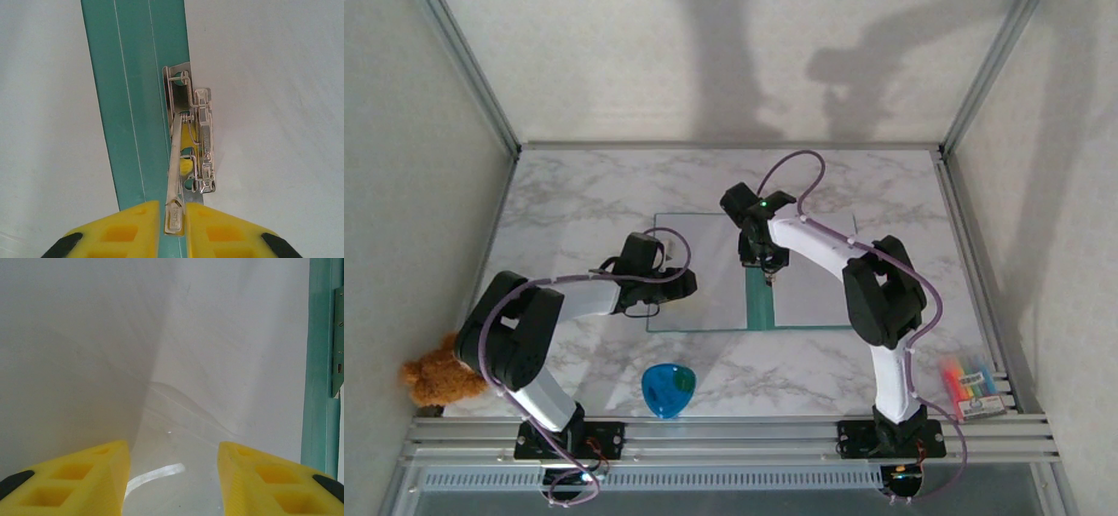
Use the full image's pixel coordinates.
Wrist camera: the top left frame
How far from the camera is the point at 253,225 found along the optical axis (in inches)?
2.73

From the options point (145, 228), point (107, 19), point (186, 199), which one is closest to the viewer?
point (145, 228)

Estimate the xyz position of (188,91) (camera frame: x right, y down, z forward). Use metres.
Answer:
(0.010, -0.024, 0.129)

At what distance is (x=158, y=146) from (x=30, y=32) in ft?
0.337

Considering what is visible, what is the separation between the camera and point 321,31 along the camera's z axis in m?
0.130

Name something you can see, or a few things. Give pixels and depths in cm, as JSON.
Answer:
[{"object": "metal clip", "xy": [201, 140], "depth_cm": 13.4}]

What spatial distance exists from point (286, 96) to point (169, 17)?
0.292ft

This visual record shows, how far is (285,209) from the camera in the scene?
153 mm

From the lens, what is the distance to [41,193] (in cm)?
14.4

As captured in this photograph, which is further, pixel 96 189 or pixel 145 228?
pixel 96 189

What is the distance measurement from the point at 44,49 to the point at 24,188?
9.4 cm

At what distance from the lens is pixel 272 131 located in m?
0.141

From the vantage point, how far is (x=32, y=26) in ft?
0.407

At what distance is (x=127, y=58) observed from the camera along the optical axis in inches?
4.93

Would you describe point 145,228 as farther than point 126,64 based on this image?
No

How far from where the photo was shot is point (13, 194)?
14.4 cm

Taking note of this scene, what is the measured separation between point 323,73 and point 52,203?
0.202 meters

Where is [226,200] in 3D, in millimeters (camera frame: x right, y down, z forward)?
(39, 50, 150)
